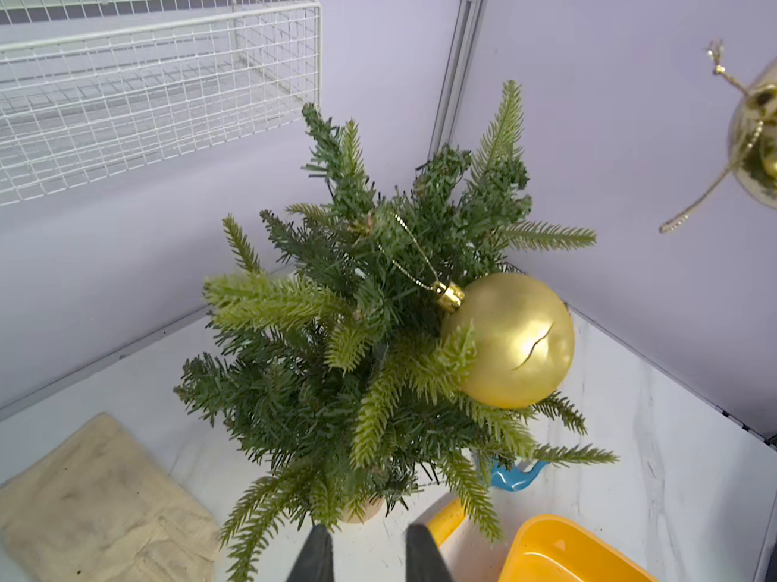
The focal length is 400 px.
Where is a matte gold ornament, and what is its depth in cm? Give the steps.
Location: (509, 339)
Opposite edges: (475, 351), (572, 319)
Span in the image = √((572 − 475)² + (351 − 319)²) = 102 px
Physical span ≈ 4.3 cm
Depth = focal length × physical span / span in the image = 400 × 4.3 / 102 = 16.9 cm
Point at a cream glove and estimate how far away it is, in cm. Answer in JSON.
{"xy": [104, 537], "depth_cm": 40.4}
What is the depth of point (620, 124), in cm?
59.7
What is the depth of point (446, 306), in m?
0.179
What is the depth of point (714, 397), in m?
0.667
